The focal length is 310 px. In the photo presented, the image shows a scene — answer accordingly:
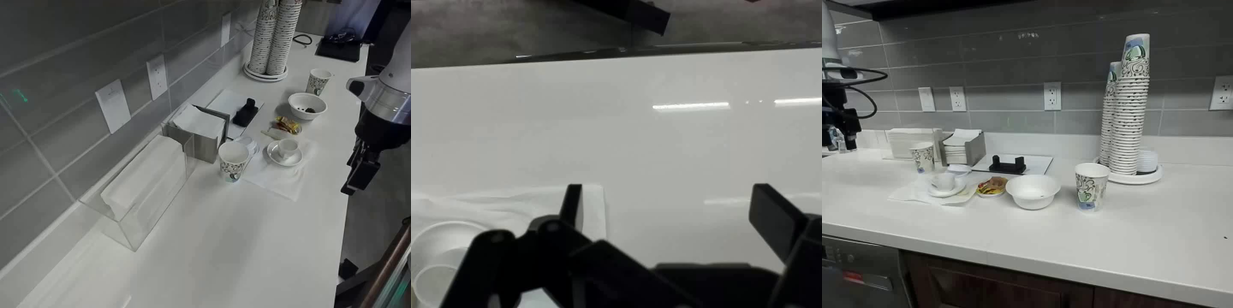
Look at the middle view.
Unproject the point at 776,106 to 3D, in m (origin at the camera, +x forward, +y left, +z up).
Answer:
(0.362, -0.182, 0.054)

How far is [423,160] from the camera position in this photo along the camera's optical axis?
338mm

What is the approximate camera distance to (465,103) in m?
0.33

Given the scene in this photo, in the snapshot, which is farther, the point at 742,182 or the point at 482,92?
the point at 742,182

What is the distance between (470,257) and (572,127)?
10.00 inches

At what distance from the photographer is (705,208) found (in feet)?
1.26

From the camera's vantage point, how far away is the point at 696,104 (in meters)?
0.35

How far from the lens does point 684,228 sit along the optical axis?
1.281ft

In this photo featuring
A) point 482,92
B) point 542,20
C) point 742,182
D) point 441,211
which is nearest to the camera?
point 482,92

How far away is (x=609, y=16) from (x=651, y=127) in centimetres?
94.9

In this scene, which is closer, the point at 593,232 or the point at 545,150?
the point at 545,150

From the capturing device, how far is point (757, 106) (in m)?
0.36

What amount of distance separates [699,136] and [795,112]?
0.375ft

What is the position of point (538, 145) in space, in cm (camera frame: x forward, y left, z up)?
(34.6, 8.6, 0.9)

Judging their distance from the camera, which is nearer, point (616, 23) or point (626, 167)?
point (626, 167)

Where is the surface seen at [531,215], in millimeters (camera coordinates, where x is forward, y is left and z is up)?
(365, 100, -73)

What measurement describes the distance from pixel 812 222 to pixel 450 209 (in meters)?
0.35

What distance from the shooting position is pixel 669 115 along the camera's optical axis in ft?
1.15

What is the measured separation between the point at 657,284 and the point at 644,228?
314mm

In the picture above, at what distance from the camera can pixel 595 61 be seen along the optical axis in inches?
12.99

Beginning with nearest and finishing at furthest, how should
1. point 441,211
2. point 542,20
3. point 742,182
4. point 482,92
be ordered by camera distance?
point 482,92, point 441,211, point 742,182, point 542,20

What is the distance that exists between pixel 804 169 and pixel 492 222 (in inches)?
14.85

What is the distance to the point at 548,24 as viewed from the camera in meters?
1.16
